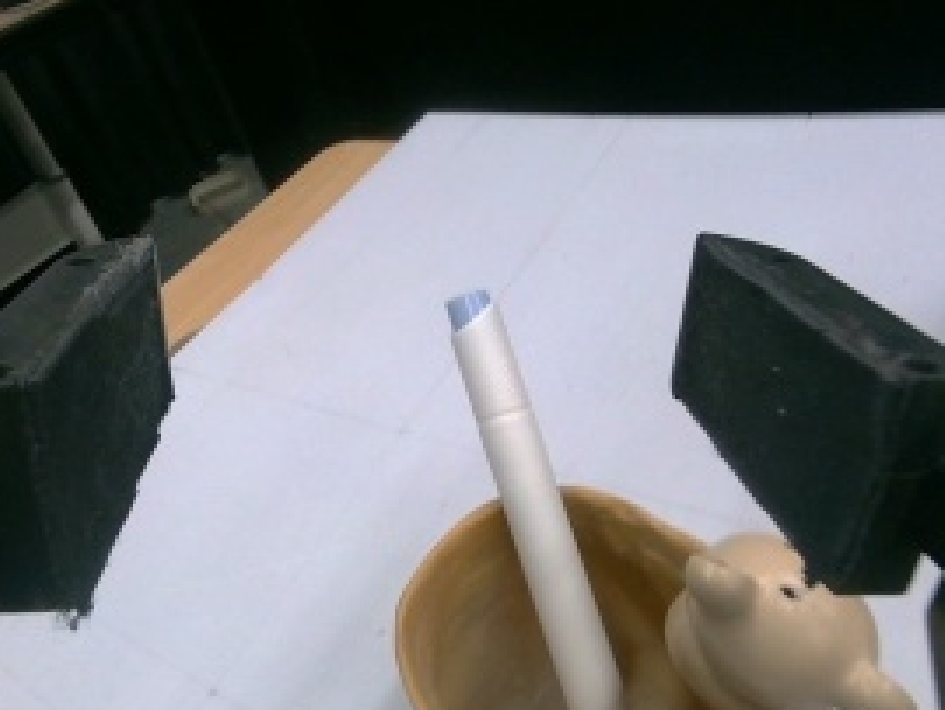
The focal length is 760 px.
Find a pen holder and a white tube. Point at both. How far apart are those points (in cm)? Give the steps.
Pen holder: pixel (481, 680), depth ≈ 18.5 cm
White tube: pixel (558, 578), depth ≈ 16.0 cm
Offset across the image ≈ 3.5 cm
Depth offset = 18.5 - 16.0 = 2.5 cm
Total distance = √(offset across the image² + depth offset²) = √(3.5² + 2.5²) = 4.3 cm
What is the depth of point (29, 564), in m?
0.08
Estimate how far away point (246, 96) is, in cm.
135.5
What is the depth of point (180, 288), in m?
0.49
